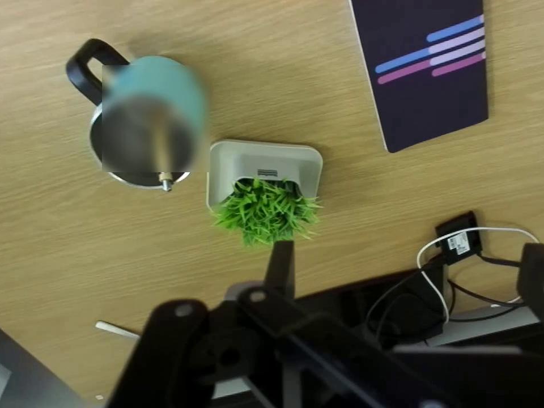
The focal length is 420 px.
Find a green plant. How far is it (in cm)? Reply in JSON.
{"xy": [267, 210], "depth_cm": 46.3}
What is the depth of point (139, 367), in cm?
8.8
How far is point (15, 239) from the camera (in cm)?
53.4
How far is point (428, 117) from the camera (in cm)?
51.2
